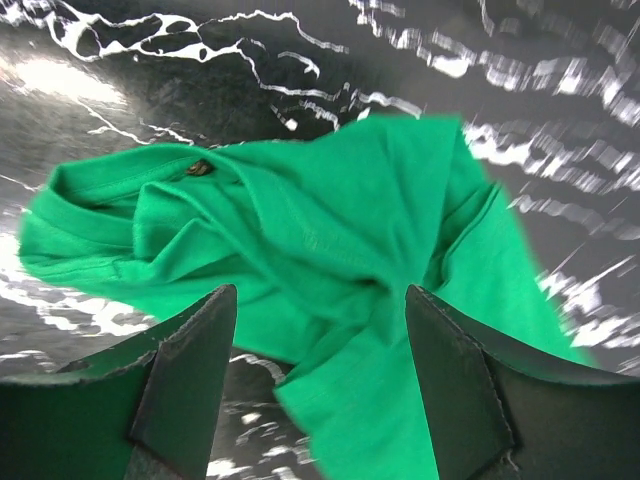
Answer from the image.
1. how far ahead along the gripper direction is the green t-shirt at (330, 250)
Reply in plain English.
3.5 cm.
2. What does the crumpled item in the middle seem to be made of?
It seems to be made of soft, thin fabric.
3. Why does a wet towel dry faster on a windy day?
Wind carries away the humid air near the towel, so water evaporates from it more quickly.
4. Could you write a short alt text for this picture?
A rumpled green cloth lies on a dark surface with white veins, seen past two black gripper fingers.
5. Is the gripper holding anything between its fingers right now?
No, its two fingers are open with nothing clearly gripped between them.
